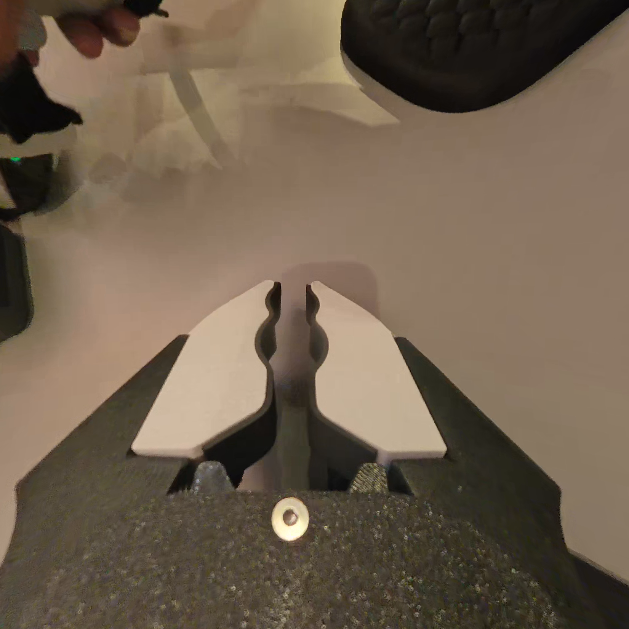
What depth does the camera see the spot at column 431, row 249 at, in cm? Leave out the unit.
15.8
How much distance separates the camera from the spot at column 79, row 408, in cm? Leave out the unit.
15.8
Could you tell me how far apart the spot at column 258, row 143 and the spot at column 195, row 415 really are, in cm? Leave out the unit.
17.6
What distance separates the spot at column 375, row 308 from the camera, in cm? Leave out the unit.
15.4
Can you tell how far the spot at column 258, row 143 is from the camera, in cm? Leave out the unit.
18.7
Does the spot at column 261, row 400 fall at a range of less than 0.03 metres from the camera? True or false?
false
